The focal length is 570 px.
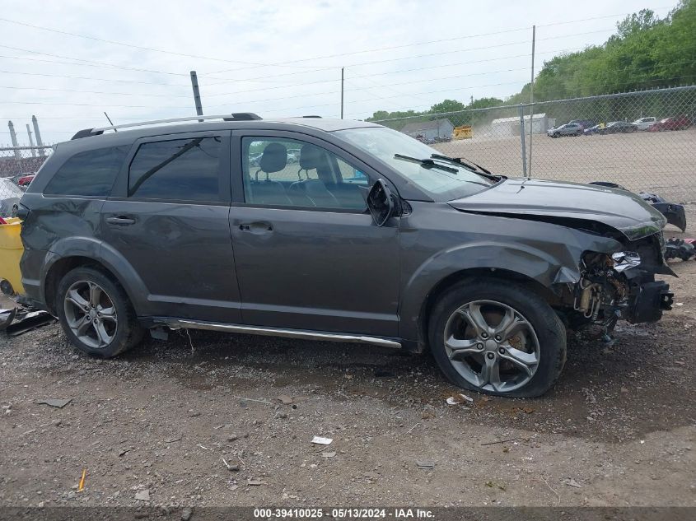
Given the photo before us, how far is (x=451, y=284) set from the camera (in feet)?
12.0

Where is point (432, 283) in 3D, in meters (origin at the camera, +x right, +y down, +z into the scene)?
(0.53, 0.14, 3.58)

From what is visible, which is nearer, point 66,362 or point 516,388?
point 516,388

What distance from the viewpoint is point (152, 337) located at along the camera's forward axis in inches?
200

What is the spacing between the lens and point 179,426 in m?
3.64

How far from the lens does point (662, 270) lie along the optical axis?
3828 millimetres

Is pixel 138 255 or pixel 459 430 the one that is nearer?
pixel 459 430

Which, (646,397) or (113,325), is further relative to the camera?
(113,325)

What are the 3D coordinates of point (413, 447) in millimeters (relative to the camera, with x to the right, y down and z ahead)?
(369, 1046, 3205)

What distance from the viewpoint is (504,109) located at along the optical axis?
9594 mm

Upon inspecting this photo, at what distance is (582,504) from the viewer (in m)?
2.62

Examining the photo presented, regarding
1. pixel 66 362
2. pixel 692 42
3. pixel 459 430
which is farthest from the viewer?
pixel 692 42

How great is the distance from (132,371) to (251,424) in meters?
1.50

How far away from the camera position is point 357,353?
453cm

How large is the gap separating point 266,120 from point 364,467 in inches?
98.5

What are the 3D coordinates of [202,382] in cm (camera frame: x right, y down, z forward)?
(-109, 91, 427)

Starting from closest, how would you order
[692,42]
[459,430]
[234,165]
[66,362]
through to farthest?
[459,430], [234,165], [66,362], [692,42]

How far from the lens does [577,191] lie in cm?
408

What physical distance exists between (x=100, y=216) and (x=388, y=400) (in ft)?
8.67

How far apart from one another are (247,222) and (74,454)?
179 cm

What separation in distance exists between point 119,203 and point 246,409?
1.92m

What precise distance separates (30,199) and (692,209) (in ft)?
29.0

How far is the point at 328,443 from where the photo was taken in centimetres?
332
